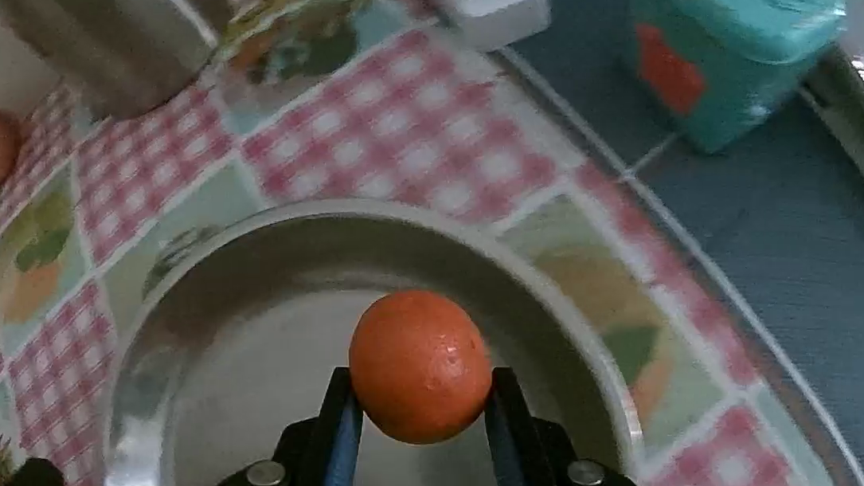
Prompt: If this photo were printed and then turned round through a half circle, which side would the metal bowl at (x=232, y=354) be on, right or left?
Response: right

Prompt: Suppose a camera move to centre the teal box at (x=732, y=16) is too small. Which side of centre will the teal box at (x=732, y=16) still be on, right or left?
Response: right

